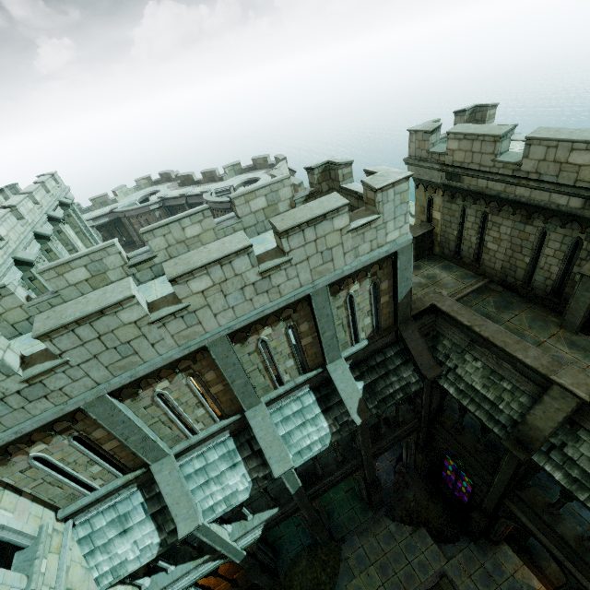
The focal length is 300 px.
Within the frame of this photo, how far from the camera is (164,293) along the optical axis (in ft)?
29.6

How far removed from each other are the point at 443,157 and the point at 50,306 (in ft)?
49.9

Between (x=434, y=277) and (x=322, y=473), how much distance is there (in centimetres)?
1009

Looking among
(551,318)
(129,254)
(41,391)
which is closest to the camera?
(41,391)

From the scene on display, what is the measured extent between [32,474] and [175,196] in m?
33.0

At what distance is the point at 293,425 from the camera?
10.6m

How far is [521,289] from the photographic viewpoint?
1191 cm

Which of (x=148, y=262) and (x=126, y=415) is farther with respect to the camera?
(x=148, y=262)

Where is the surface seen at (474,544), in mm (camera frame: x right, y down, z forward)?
(8614, 11980, 14172)

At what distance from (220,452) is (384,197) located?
9.67 meters

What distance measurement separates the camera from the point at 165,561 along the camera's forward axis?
10.6 meters

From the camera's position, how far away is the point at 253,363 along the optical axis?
30.4ft

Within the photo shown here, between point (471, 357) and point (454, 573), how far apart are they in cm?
1097

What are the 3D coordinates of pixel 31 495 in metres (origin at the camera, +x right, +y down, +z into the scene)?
(-7.40, 5.64, 8.30)

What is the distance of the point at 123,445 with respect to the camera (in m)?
8.58

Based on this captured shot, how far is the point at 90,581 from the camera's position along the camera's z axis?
29.0 ft

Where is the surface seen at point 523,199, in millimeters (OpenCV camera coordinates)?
(7819, -3270, 10109)

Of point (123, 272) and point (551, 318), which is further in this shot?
point (551, 318)

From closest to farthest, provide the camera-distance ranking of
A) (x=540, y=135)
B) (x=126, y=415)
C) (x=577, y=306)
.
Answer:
(x=126, y=415)
(x=540, y=135)
(x=577, y=306)

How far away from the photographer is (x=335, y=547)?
49.6 feet

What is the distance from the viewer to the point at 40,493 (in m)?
8.12

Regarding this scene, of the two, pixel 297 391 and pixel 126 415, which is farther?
pixel 297 391

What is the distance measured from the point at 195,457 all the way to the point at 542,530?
39.8ft
